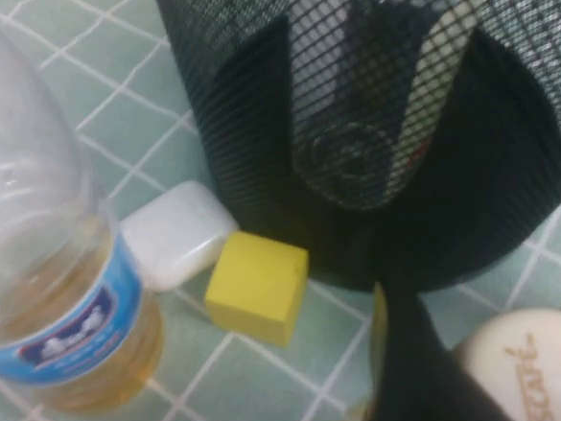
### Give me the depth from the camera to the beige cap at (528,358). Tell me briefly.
Estimated at 12.3 cm.

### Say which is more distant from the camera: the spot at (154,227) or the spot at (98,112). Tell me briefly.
Looks like the spot at (98,112).

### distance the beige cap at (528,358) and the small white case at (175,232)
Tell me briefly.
About 23.1 cm apart.

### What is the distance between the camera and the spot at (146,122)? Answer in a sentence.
The spot at (146,122) sits about 41.4 cm away.

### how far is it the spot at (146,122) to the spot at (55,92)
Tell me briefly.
Looks like 7.5 cm.

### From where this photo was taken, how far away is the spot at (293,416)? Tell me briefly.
30.0 cm or so.

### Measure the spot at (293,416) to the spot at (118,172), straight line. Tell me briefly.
About 19.8 cm apart.

